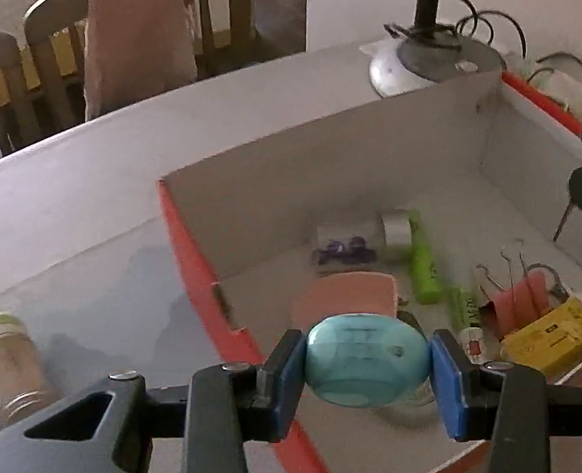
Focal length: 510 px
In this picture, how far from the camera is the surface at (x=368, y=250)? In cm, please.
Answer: 36.7
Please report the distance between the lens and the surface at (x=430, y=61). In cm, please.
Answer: 52.1
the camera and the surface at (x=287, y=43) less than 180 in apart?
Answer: yep
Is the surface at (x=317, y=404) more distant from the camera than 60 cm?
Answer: nope
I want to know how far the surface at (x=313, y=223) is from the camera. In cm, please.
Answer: 37.8
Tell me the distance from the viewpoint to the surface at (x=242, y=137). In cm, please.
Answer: 49.0
